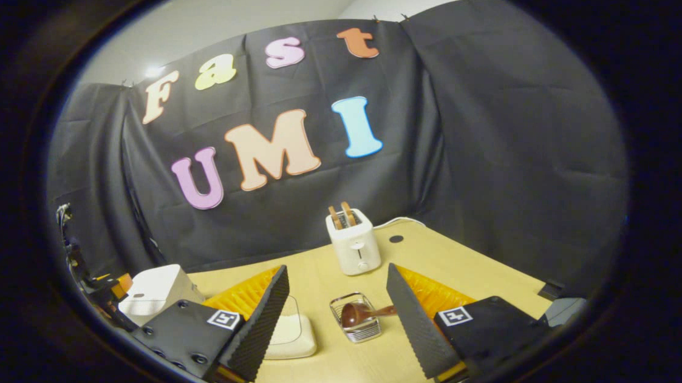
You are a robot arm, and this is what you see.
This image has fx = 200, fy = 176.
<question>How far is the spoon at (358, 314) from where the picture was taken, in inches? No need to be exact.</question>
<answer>12 in</answer>
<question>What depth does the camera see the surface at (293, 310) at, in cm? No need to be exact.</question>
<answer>42 cm</answer>
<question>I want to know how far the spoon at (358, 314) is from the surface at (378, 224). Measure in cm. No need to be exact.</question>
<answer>61 cm</answer>
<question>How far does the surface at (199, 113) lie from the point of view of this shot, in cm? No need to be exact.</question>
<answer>63 cm</answer>
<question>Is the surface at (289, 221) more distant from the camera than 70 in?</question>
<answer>no</answer>
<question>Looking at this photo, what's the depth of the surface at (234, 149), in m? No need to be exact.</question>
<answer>0.72 m</answer>
